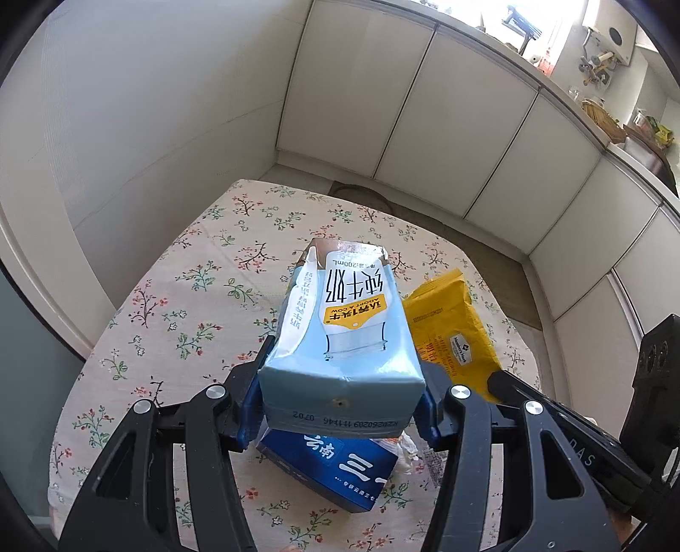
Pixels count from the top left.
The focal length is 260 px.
| the point at [188, 116] ↔ the dark blue box seen at [335, 471] distance | 23 inches |
| the floral tablecloth seen at [178, 297] z-depth | 10 inches |
| distance camera to the point at [511, 266] | 40 inches |
| viewer distance to the dark blue box seen at [335, 471] | 6 inches |
| the pale blue milk carton seen at [344, 331] depth estimate | 4 inches |
| direct distance the yellow wrapper seen at [451, 335]–the pale blue milk carton seen at [344, 331] | 5 inches |
| camera depth of the point at [246, 272] | 12 inches |
| which nearer the yellow wrapper seen at [451, 335] vs the point at [188, 116] | the yellow wrapper seen at [451, 335] |
